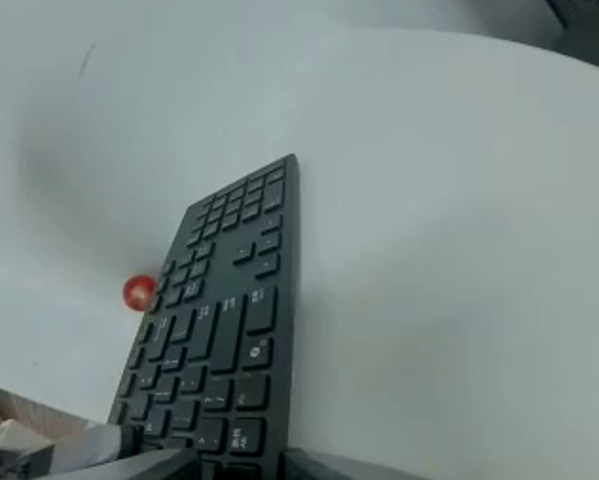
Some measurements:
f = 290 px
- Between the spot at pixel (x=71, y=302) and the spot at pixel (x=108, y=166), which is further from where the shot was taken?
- In this photo, of the spot at pixel (x=108, y=166) and the spot at pixel (x=71, y=302), the more distant one is the spot at pixel (x=71, y=302).
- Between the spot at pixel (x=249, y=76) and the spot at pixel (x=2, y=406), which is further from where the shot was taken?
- In this photo, of the spot at pixel (x=2, y=406) and the spot at pixel (x=249, y=76), the more distant one is the spot at pixel (x=2, y=406).
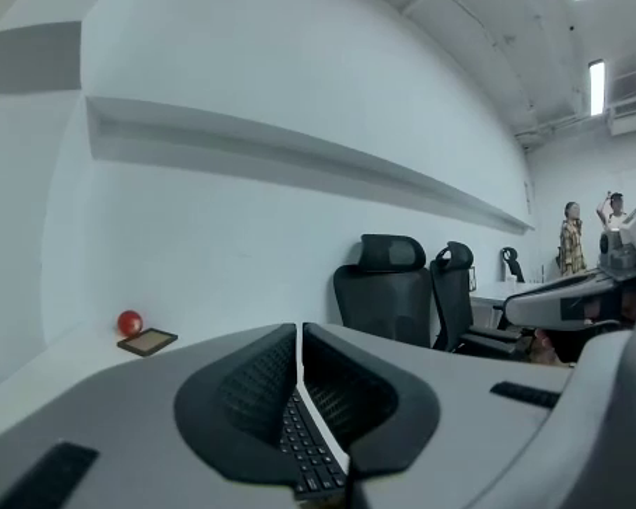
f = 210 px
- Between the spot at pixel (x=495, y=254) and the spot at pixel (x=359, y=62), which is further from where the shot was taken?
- In this photo, of the spot at pixel (x=359, y=62) and the spot at pixel (x=495, y=254), the more distant one is the spot at pixel (x=495, y=254).
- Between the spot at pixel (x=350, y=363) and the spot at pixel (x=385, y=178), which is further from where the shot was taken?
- In this photo, of the spot at pixel (x=385, y=178) and the spot at pixel (x=350, y=363), the more distant one is the spot at pixel (x=385, y=178).
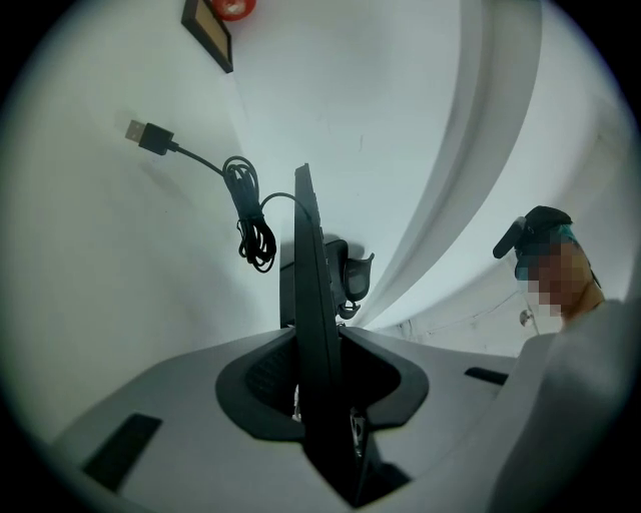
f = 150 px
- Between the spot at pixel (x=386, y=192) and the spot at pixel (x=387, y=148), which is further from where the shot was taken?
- In this photo, of the spot at pixel (x=387, y=148) and the spot at pixel (x=386, y=192), the more distant one is the spot at pixel (x=386, y=192).
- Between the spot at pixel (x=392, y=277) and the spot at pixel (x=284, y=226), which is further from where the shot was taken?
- In this photo, of the spot at pixel (x=284, y=226) and the spot at pixel (x=392, y=277), the more distant one is the spot at pixel (x=392, y=277).
